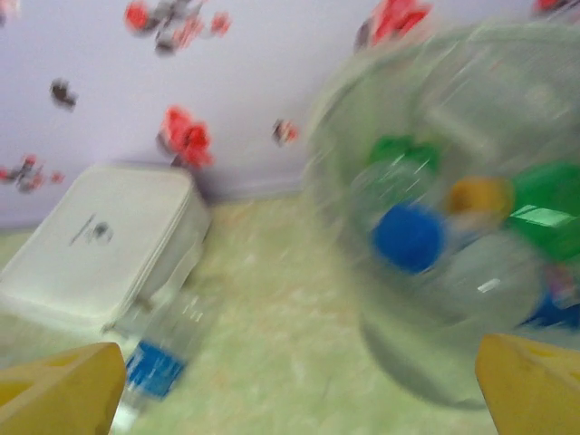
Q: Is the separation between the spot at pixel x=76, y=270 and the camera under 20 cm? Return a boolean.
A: false
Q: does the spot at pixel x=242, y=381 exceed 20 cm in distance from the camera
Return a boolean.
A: true
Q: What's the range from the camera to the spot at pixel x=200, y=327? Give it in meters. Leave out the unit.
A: 0.479
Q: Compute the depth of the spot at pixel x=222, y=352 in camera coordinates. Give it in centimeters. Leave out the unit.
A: 45.2
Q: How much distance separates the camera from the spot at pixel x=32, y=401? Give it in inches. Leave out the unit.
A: 2.5
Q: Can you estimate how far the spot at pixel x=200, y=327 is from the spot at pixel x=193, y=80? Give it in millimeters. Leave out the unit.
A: 336
